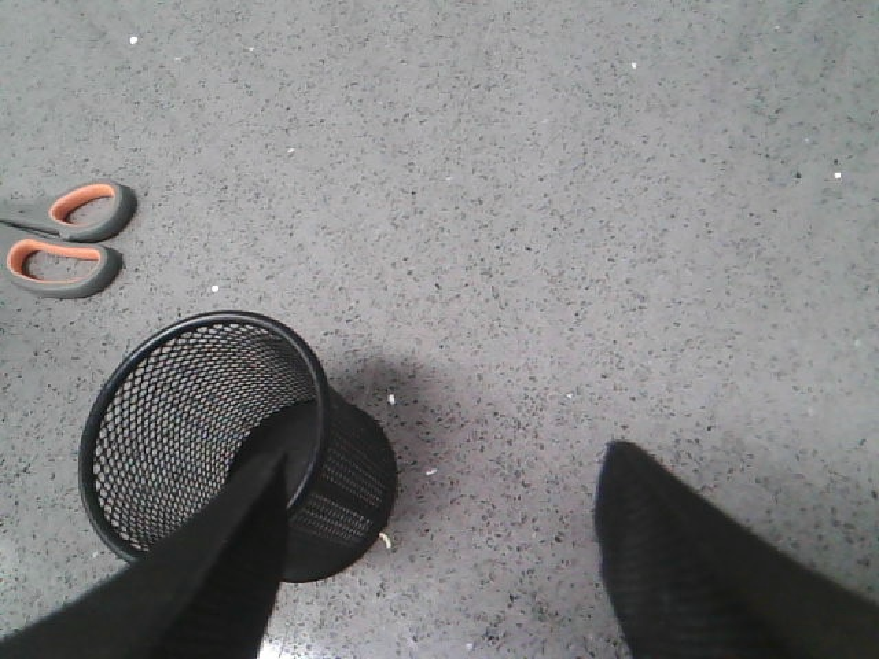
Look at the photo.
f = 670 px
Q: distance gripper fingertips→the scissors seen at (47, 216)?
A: 40 centimeters
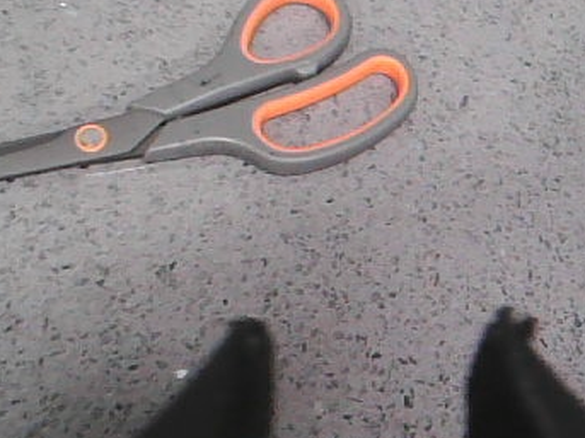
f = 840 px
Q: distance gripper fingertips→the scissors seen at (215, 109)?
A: 20 centimeters
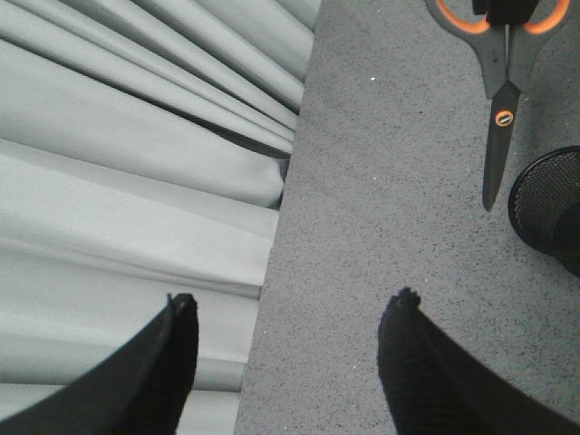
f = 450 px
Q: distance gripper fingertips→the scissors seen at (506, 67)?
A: 24 centimeters
